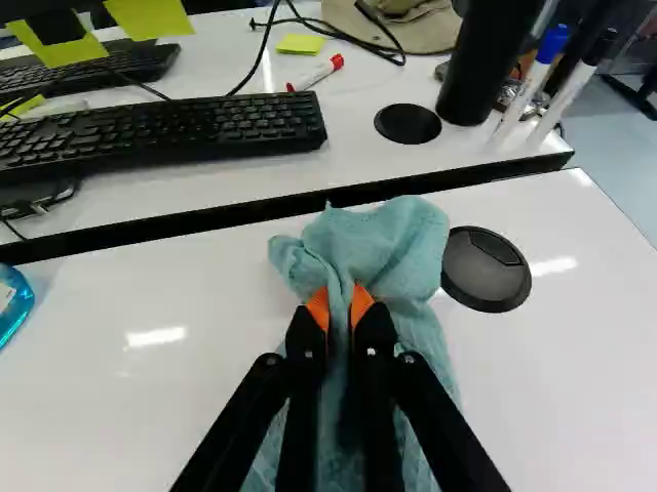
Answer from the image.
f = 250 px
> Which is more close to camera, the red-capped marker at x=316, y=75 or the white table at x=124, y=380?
The white table
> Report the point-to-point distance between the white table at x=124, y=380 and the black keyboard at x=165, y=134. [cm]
25.5 centimeters
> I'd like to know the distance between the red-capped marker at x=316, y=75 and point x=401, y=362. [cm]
42.5 centimeters
